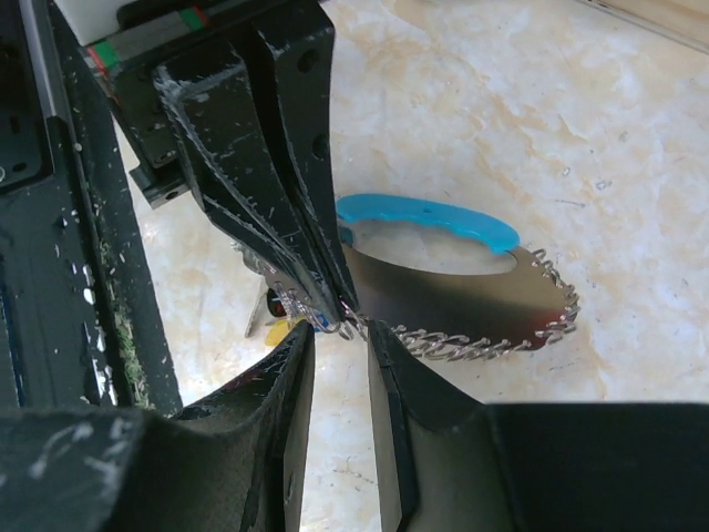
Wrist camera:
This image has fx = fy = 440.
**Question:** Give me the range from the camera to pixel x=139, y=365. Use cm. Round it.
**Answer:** about 31 cm

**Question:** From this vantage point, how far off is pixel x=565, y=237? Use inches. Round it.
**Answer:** about 11 in

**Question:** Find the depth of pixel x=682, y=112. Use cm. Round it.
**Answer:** about 29 cm

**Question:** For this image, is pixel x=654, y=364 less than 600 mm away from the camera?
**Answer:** yes

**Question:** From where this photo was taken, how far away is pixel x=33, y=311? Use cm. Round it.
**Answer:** about 30 cm

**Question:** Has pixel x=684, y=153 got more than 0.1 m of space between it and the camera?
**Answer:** yes

